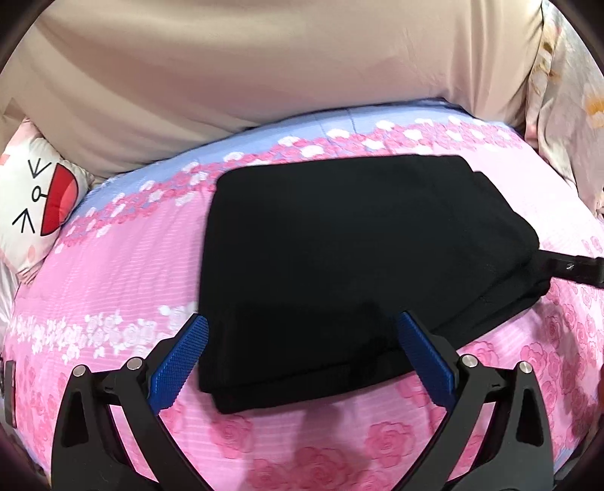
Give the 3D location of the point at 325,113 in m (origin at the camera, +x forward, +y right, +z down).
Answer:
(0.419, 0.049, -0.270)

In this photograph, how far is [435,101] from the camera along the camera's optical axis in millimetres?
408

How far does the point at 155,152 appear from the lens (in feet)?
1.347

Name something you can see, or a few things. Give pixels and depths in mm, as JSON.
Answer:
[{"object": "pink rose bedspread", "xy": [113, 264], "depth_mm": 241}]

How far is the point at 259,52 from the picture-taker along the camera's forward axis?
254 millimetres

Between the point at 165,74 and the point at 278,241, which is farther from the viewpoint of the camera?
the point at 165,74

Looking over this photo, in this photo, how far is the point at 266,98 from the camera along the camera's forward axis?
0.350 meters

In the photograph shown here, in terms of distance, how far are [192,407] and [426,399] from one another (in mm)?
164

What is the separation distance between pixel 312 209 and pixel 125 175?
1.759ft

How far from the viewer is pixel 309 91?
34.5 centimetres

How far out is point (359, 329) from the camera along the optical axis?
0.129m

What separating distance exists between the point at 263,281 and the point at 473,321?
0.501ft

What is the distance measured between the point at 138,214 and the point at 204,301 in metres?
0.269

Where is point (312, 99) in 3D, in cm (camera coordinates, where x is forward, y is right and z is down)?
(36.7, 2.1, -26.9)

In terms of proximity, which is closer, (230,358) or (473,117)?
(230,358)

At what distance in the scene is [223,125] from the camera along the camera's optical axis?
0.399 meters

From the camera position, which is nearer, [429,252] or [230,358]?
[230,358]

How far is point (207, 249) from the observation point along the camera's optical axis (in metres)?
0.181
